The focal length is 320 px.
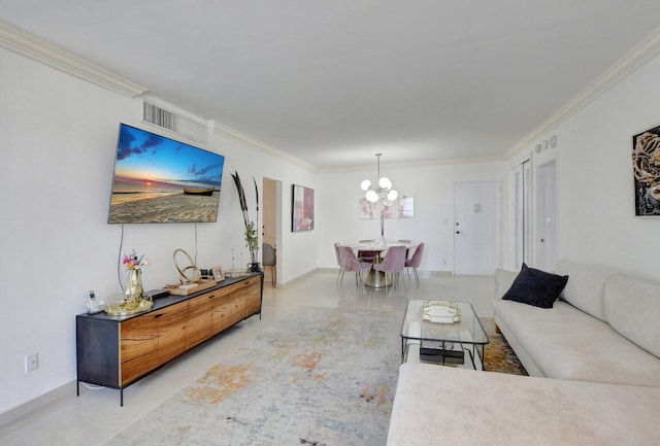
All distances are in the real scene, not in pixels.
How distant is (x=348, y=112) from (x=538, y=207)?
3.18 m

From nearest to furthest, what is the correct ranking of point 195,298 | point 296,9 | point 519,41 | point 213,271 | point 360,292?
point 296,9, point 519,41, point 195,298, point 213,271, point 360,292

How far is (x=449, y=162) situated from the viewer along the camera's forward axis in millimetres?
6668

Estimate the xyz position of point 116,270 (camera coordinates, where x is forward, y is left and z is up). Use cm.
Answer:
(269, 183, -40)

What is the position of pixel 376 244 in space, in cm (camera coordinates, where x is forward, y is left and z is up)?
(609, -91, -42)

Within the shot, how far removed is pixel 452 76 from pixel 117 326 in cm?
324

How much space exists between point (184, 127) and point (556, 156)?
4.46 metres

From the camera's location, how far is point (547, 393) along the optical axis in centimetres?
140

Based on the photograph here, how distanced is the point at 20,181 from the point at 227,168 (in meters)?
2.28

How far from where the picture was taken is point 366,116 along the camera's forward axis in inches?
147

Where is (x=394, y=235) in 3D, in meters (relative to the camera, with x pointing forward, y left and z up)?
(7.07, -1.45, -0.28)

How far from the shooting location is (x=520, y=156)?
5.51m

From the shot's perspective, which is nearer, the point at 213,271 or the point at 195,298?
the point at 195,298

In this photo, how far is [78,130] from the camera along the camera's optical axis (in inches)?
94.6

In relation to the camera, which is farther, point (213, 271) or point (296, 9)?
point (213, 271)

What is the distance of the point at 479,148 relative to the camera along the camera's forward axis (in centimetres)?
563

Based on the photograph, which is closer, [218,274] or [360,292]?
[218,274]

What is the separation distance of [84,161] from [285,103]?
1.85 meters

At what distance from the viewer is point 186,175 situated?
3262 millimetres

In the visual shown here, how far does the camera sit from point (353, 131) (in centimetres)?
436

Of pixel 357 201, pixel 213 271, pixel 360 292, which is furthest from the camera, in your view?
pixel 357 201

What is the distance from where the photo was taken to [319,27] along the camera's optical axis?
79.0 inches

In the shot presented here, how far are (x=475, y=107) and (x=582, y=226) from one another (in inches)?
65.6
